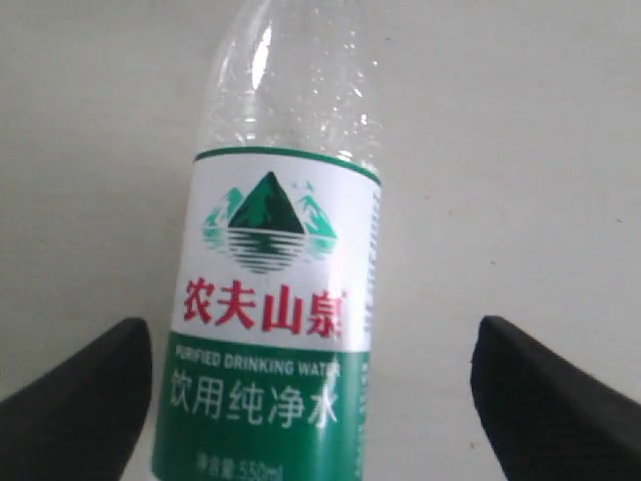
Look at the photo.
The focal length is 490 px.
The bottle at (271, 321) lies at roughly 128 mm from the camera.
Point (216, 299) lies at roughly 131 mm from the camera.
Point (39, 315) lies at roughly 185 mm from the camera.
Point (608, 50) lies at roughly 221 mm from the camera.
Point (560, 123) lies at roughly 214 mm from the camera.
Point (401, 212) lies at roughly 202 mm from the camera.
